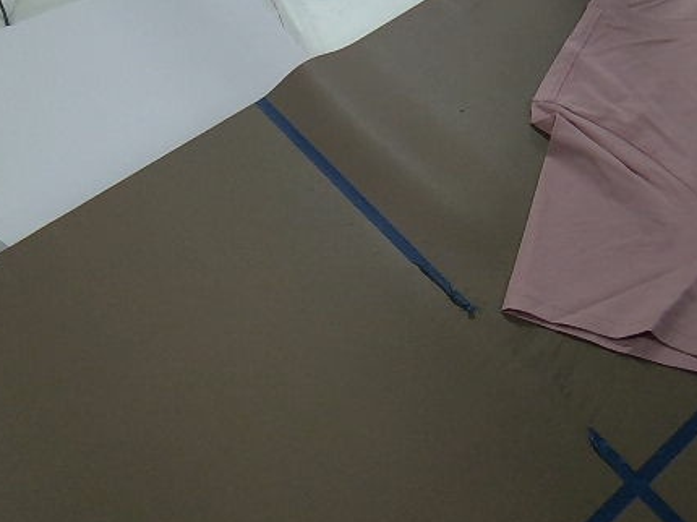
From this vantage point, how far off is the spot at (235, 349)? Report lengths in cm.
51.6 centimetres
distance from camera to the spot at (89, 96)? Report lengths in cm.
75.8 centimetres
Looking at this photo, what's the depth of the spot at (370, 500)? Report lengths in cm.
46.4 centimetres
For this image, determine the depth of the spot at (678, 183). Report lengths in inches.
22.4 inches
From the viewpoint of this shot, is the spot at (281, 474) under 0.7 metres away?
yes
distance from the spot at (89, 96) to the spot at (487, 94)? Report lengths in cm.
40.0 centimetres
